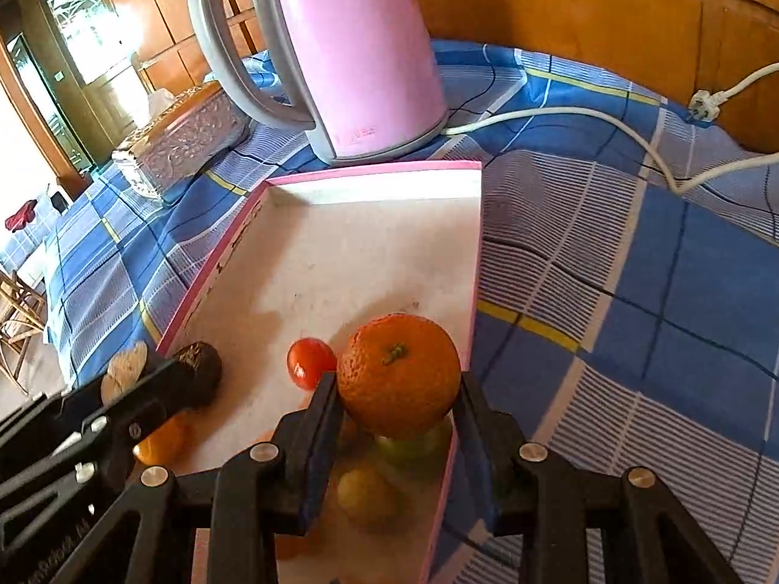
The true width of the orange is 4 cm.
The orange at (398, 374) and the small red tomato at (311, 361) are 9 cm apart.
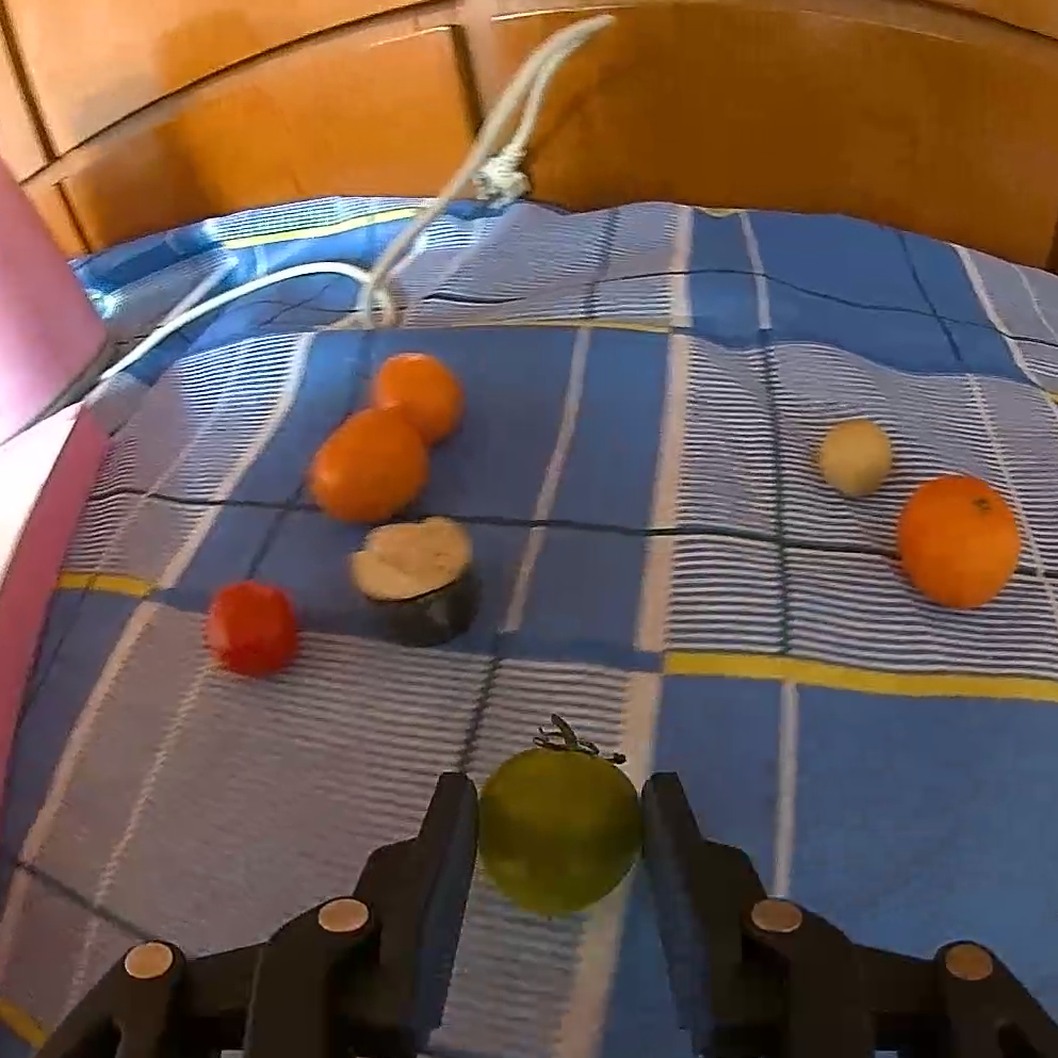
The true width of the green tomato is 4 cm.
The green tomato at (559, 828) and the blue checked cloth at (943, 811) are 10 cm apart.
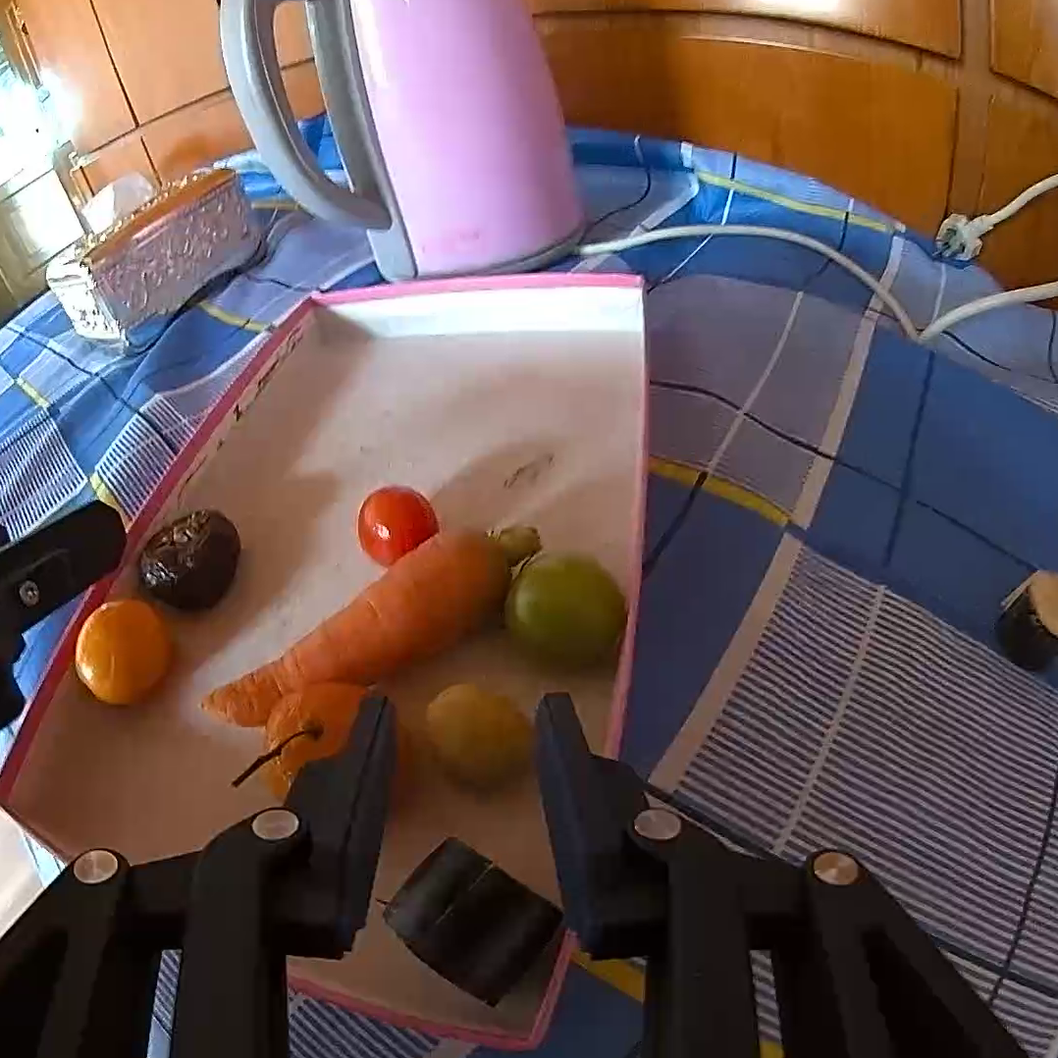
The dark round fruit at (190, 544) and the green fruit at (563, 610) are 14 cm apart.
